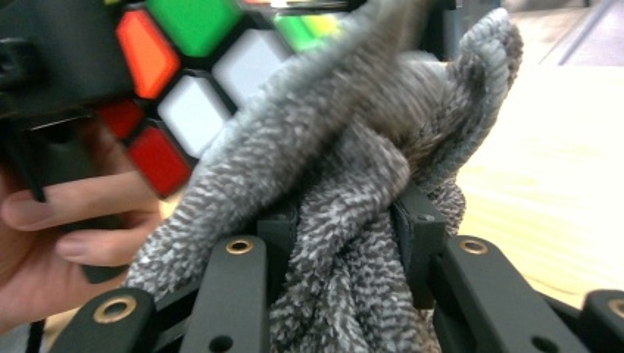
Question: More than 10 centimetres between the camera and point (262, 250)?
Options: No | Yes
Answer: No

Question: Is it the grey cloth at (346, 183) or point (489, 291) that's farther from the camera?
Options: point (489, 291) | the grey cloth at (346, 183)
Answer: the grey cloth at (346, 183)

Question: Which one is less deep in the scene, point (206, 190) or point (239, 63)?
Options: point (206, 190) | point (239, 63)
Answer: point (206, 190)

